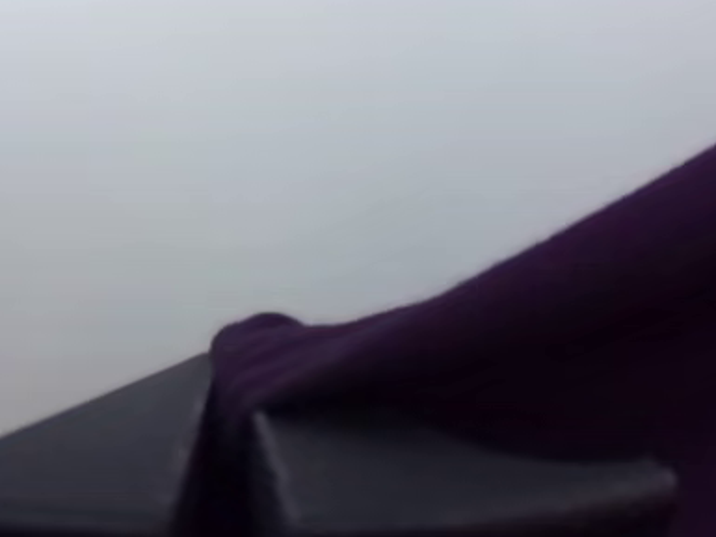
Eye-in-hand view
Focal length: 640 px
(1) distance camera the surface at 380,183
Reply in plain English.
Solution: The estimated depth of the surface at 380,183 from the camera is 54 centimeters.
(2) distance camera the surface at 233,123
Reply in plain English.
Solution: The estimated depth of the surface at 233,123 from the camera is 51 centimeters.
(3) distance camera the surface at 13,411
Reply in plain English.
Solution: The estimated depth of the surface at 13,411 from the camera is 50 centimeters.
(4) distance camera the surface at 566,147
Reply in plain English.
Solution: The estimated depth of the surface at 566,147 from the camera is 58 centimeters.
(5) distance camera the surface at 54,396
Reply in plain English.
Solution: The estimated depth of the surface at 54,396 from the camera is 50 centimeters.
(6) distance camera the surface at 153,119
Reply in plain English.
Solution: The estimated depth of the surface at 153,119 from the camera is 49 centimeters.
